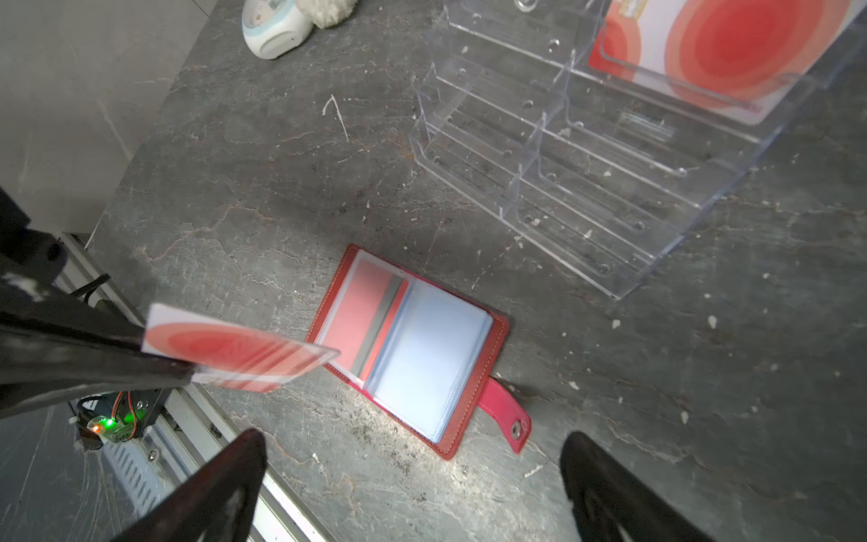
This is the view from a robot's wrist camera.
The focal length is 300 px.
- The rack @ (x=563, y=188) on the left side of the tool?
- no
- How far is it, along the gripper's heading, from the fingertips to the rack @ (x=563, y=188)? Answer in inches.
- 6.8in forward.
